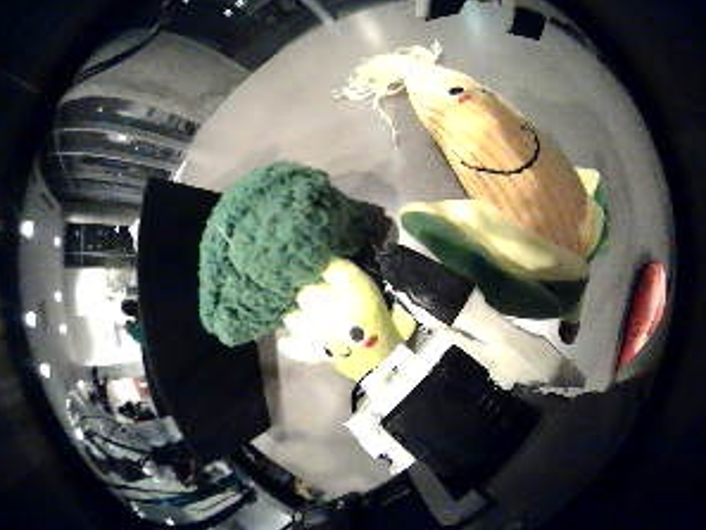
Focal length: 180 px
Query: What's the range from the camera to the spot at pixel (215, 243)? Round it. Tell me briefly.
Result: Roughly 9 cm from the viewpoint.
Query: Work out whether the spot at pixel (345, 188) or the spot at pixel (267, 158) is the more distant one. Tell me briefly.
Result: Looks like the spot at pixel (267, 158).
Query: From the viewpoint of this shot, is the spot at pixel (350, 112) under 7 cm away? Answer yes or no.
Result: No
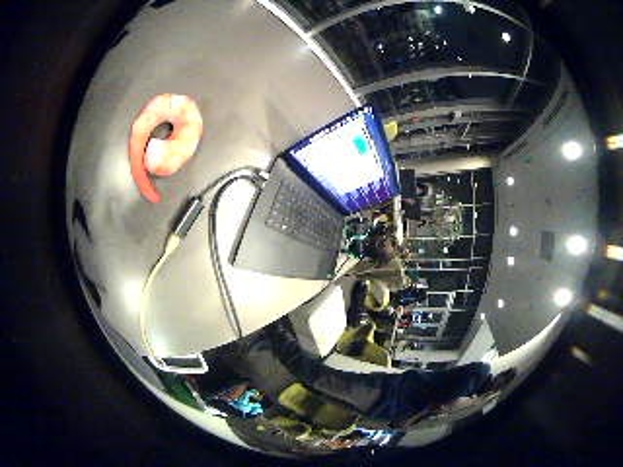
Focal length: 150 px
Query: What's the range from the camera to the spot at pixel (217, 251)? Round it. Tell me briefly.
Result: Roughly 19 cm from the viewpoint.
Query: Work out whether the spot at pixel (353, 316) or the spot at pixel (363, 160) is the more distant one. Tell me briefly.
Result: Looks like the spot at pixel (353, 316).
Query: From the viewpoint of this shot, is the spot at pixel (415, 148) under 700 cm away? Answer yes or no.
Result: Yes
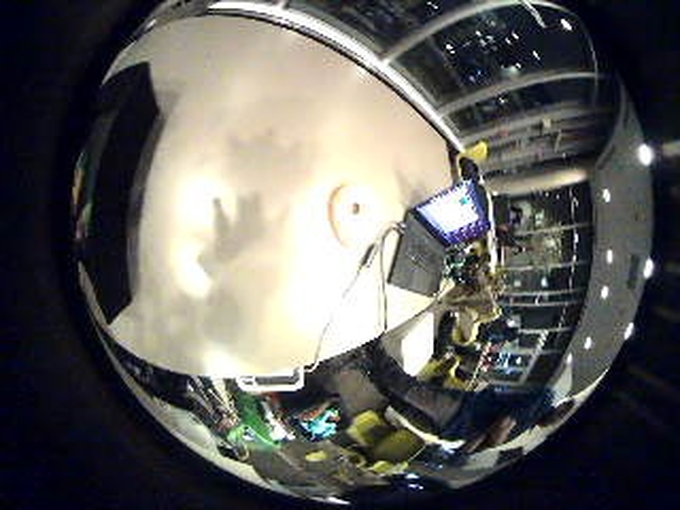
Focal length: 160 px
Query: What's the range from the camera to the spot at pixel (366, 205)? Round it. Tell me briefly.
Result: Roughly 38 cm from the viewpoint.
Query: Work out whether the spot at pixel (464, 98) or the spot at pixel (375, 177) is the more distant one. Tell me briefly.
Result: Looks like the spot at pixel (464, 98).
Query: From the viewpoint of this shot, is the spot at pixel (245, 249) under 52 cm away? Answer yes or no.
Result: Yes
